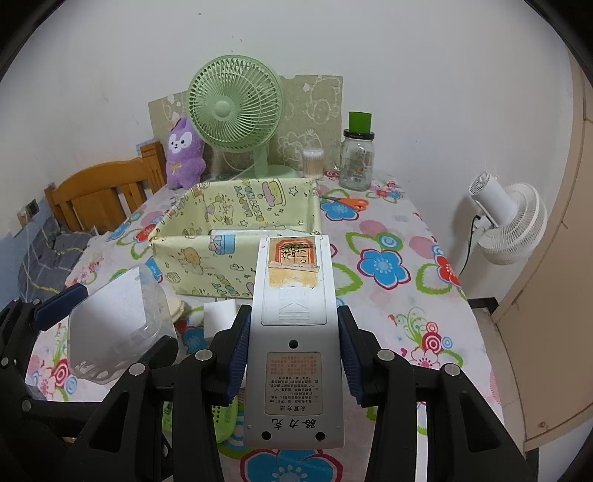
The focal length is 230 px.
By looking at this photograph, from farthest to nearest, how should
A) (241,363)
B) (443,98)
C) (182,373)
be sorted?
(443,98)
(241,363)
(182,373)

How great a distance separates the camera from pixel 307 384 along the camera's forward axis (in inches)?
3.43

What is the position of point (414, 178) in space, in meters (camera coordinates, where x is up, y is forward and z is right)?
(0.238, 0.616, 0.377)

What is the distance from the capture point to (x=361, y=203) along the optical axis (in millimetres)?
467

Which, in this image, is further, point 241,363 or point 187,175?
point 187,175

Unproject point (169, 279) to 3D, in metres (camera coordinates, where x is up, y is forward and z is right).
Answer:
(-0.032, 0.259, -0.159)

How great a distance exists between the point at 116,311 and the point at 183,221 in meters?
0.217

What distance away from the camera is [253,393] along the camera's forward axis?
8.6 cm

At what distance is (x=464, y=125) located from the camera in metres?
0.470

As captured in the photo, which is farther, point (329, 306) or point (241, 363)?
point (329, 306)

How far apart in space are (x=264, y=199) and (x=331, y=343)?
284mm

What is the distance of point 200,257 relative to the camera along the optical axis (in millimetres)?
226

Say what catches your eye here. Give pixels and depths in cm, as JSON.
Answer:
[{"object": "yellow fabric bin", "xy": [237, 237], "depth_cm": 21.4}, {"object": "remote control", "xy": [293, 333], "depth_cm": 10.3}]

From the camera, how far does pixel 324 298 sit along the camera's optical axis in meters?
0.113

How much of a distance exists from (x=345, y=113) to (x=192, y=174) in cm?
45.3

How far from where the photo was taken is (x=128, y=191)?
677mm

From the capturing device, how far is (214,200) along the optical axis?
348 mm

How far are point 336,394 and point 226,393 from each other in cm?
4.7
